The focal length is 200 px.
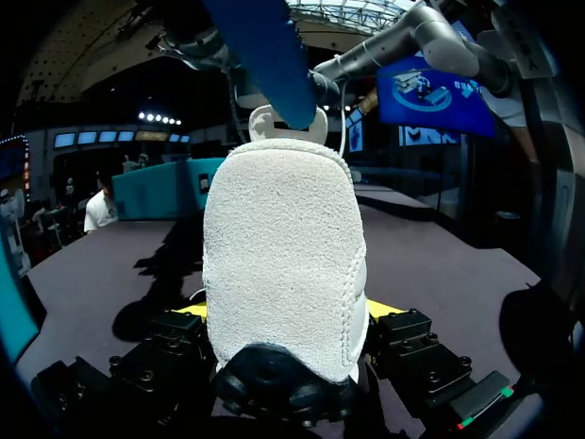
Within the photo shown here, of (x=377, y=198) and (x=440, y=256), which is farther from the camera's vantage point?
(x=377, y=198)

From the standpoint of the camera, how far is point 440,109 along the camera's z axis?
104.8 centimetres

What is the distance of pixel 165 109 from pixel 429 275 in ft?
21.509

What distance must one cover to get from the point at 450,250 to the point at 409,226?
114mm

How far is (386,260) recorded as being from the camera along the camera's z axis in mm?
229

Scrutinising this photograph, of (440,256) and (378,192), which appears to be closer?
(440,256)

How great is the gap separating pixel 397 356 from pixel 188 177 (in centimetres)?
49.9

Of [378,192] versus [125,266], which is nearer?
[125,266]

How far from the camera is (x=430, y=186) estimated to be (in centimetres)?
205.2

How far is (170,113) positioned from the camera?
446.4cm

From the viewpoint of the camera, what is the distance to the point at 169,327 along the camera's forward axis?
0.062 meters

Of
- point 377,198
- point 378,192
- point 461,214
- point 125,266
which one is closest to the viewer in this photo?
point 125,266

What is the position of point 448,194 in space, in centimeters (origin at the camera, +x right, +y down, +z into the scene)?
(166.2, -28.1, 164.0)

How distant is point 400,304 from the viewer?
0.490ft

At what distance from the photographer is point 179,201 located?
423mm

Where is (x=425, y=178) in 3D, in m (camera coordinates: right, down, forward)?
(1.653, -0.515, 2.063)

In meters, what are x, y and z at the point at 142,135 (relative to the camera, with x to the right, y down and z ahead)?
(-4.247, -2.423, 4.136)

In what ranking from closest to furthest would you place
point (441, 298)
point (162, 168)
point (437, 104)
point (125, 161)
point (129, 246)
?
point (441, 298), point (129, 246), point (162, 168), point (437, 104), point (125, 161)

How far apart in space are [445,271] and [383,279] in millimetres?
91

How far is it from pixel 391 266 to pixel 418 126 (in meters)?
1.536

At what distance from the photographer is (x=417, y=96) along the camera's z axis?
1120 mm

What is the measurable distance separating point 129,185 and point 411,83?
185.0 cm

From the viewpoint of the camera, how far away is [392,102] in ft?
4.098
